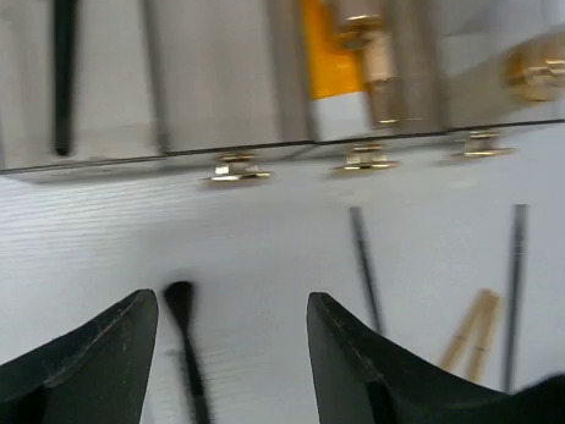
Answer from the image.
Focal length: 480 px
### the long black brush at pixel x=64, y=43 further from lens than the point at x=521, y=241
No.

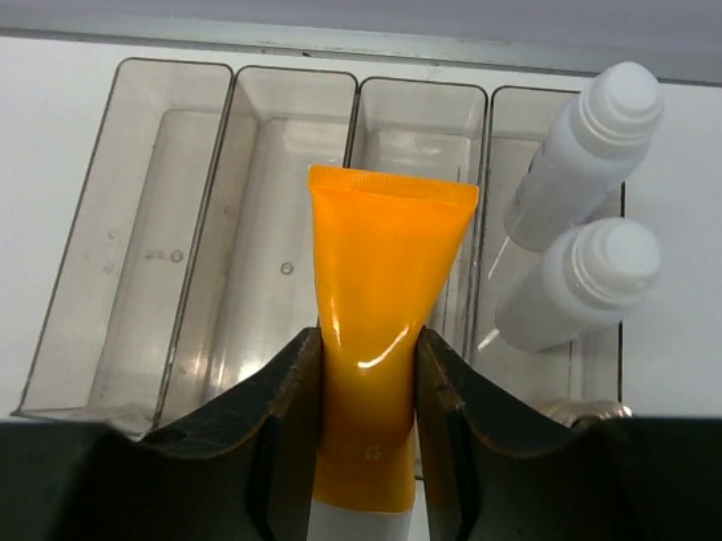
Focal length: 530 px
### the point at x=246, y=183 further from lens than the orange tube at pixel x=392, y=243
Yes.

